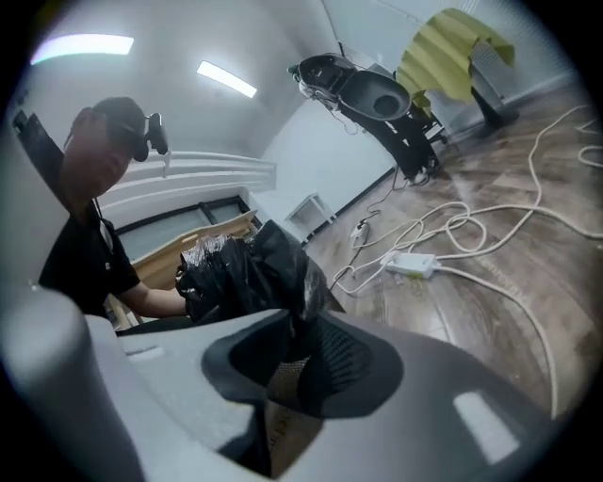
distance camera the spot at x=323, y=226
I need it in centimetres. 349.5 cm
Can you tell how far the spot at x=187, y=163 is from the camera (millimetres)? 1501 mm
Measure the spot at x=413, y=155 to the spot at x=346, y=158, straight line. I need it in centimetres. 224.5 cm
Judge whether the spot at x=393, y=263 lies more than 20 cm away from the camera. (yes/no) yes
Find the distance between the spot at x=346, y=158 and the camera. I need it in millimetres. 2749 mm
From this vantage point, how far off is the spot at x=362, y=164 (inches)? 105.6 in
